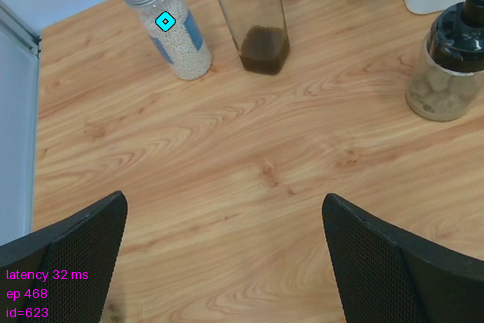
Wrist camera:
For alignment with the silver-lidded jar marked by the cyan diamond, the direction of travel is left.
